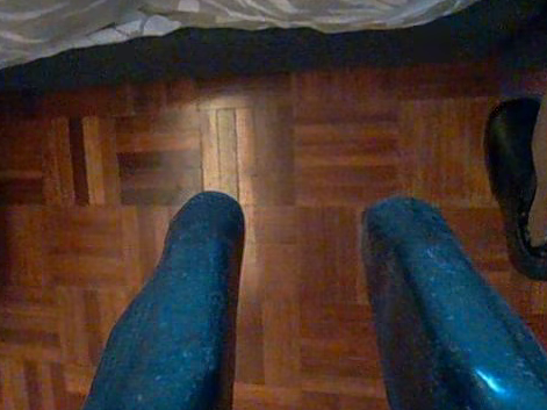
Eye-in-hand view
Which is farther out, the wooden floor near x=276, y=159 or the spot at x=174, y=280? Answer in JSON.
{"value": "wooden floor near x=276, y=159"}
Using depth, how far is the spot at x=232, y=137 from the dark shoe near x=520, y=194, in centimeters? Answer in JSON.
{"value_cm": 36.2}
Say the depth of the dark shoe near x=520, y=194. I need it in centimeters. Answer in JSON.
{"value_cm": 50.5}
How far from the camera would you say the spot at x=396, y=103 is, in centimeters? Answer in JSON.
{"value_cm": 59.6}
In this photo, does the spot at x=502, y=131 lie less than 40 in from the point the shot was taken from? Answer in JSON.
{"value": true}
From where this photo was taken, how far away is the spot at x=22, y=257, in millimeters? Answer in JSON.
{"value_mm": 773}
